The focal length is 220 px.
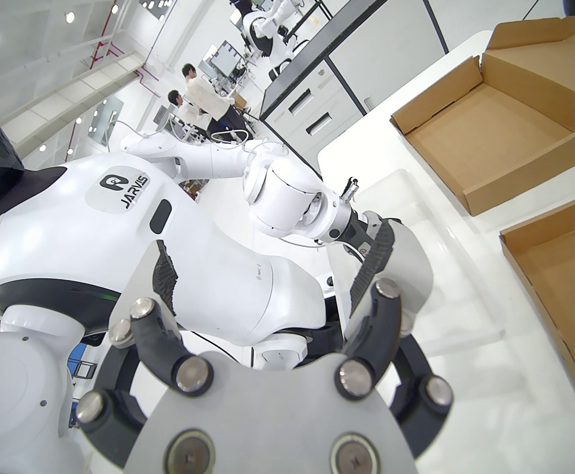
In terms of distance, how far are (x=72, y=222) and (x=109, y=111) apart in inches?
266.85

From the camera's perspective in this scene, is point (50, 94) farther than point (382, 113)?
Yes

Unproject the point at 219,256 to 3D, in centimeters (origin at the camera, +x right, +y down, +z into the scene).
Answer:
(-11.3, 5.0, 41.1)

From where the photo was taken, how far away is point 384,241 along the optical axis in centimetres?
9.0

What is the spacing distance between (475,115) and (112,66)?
6.835 m

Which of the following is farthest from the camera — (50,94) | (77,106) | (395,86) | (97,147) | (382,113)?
(97,147)

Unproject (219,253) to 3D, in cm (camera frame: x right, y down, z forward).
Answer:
(-11.3, 4.5, 41.5)

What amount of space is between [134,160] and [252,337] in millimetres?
408

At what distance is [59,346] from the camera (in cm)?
25.7

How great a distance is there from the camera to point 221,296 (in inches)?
15.69

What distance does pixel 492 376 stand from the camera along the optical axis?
0.829 feet

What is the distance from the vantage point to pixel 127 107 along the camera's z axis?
16.954 feet

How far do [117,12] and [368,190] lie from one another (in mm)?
6869

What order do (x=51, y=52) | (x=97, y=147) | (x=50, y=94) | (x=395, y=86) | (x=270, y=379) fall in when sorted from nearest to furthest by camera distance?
(x=270, y=379) → (x=395, y=86) → (x=51, y=52) → (x=50, y=94) → (x=97, y=147)

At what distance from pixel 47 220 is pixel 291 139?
0.930m

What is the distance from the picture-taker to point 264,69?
13.202 feet

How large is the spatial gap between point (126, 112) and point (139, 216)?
263.84 inches

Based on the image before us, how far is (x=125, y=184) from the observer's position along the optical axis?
0.310 m

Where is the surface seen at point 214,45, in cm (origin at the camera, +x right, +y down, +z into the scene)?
(-142.0, -410.7, 460.0)

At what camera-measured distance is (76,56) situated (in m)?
4.031

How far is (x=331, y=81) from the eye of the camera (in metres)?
0.823

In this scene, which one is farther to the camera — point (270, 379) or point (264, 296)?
point (264, 296)
